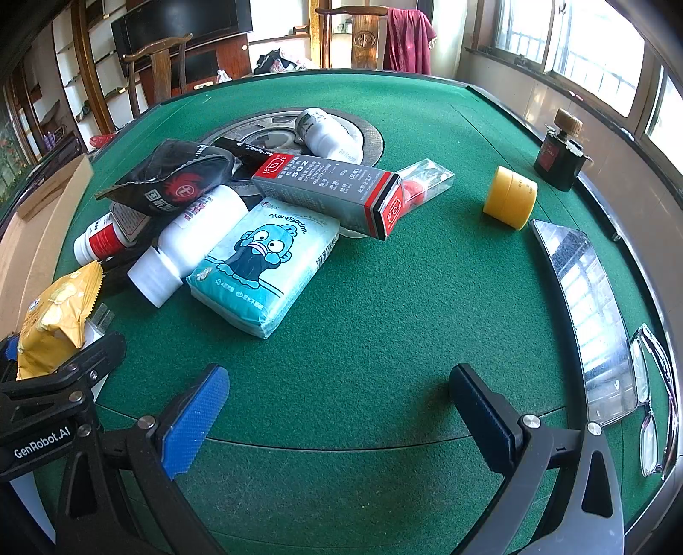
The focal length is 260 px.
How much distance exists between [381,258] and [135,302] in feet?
0.534

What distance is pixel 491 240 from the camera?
0.528 feet

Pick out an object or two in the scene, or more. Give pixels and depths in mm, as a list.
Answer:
- black crumpled foil bag [171, 179]: 106 mm

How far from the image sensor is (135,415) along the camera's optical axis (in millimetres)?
99

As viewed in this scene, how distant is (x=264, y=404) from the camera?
0.354ft

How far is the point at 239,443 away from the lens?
0.097m

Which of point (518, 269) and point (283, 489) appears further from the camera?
point (518, 269)

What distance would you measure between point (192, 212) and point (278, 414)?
4.43 inches

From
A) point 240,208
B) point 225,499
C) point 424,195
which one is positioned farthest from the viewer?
point 424,195

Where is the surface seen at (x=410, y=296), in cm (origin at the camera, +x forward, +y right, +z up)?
(13.8, 3.9, -0.4)

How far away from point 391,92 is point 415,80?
0.179 m

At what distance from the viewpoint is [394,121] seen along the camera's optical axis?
27.4 cm

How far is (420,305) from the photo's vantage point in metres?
0.134

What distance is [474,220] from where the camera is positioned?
17.1 cm

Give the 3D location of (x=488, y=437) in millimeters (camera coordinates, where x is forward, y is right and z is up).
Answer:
(68, 51, -51)

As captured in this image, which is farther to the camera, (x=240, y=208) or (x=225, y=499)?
(x=240, y=208)

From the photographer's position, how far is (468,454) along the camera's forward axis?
0.298 ft

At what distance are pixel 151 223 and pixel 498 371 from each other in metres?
0.249
